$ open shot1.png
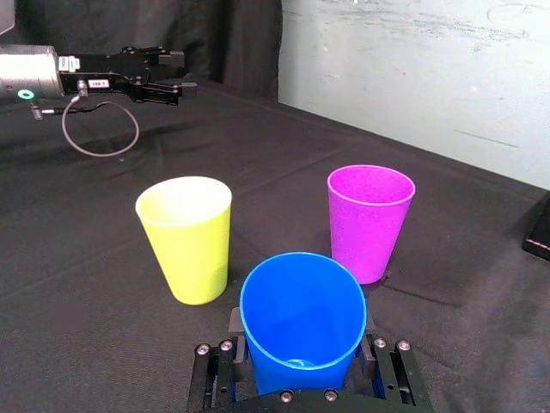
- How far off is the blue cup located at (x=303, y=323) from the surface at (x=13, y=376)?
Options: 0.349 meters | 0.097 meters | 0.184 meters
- 0.184 meters
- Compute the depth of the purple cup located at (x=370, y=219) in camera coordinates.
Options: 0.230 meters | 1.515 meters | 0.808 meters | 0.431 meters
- 0.230 meters
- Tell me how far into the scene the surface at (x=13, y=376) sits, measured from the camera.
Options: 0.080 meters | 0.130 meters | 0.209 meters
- 0.209 meters
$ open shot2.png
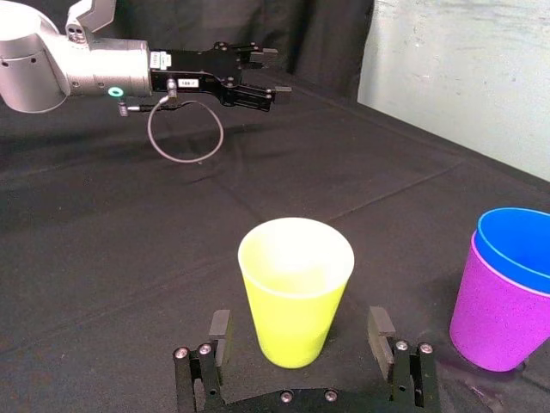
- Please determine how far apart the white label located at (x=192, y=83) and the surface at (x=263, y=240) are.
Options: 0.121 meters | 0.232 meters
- 0.232 meters
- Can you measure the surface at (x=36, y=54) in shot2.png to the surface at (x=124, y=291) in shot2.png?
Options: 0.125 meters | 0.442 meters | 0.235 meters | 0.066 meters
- 0.235 meters
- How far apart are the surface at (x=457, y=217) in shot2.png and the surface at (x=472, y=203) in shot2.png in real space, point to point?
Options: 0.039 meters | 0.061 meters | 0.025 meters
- 0.039 meters
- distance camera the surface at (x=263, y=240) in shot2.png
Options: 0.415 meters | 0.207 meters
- 0.207 meters
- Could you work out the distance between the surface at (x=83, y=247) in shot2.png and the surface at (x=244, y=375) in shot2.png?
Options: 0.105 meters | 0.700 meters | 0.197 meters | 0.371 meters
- 0.197 meters
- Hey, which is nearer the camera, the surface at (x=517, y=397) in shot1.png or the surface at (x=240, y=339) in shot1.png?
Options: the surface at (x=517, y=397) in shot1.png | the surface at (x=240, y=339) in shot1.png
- the surface at (x=240, y=339) in shot1.png
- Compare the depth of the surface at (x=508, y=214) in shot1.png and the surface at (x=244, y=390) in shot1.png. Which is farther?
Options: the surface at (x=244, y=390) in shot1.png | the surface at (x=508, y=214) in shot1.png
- the surface at (x=508, y=214) in shot1.png
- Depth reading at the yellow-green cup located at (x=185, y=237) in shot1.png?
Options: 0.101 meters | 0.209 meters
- 0.209 meters
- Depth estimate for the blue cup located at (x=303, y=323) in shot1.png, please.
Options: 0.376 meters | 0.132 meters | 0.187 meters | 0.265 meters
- 0.187 meters
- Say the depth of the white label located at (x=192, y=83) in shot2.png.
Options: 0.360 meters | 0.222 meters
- 0.360 meters
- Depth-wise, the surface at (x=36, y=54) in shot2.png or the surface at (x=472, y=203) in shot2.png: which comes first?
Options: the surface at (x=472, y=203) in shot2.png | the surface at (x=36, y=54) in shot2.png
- the surface at (x=36, y=54) in shot2.png
